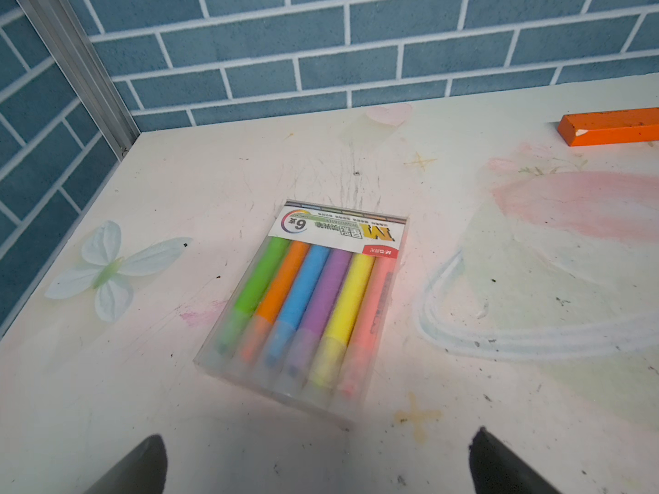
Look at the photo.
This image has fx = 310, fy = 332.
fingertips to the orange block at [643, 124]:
35.9 centimeters
